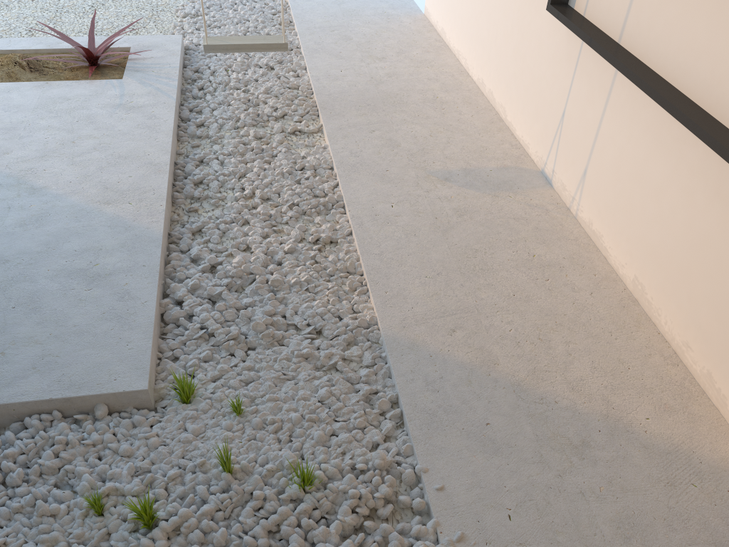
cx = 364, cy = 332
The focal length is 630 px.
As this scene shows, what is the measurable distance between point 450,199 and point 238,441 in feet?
5.55

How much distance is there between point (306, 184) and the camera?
10.5 feet

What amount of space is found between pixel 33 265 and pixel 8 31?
10.5ft

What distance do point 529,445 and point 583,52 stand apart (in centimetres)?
186

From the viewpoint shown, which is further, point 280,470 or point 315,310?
point 315,310

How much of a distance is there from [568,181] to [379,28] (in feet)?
8.49

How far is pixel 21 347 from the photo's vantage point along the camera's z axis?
2174 millimetres

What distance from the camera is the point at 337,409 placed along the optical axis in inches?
83.8

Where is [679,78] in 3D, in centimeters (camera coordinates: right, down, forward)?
(109, -88, 218)

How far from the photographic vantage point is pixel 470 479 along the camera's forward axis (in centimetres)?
192

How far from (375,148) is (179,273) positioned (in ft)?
4.68

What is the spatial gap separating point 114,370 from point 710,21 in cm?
225

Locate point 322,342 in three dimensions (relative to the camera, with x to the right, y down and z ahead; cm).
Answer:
(-16, 3, 236)

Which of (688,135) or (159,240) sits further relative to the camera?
(159,240)

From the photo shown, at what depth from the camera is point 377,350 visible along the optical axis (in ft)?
7.77

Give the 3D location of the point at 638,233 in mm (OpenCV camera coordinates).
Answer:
(1104, -401, 2529)

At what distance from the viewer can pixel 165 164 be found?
3.12 meters

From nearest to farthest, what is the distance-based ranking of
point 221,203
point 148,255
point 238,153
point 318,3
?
1. point 148,255
2. point 221,203
3. point 238,153
4. point 318,3

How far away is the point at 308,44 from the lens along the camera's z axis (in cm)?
457

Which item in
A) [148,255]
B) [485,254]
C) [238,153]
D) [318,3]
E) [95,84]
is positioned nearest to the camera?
[148,255]

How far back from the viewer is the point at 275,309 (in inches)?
98.4

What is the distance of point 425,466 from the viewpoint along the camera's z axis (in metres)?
1.95
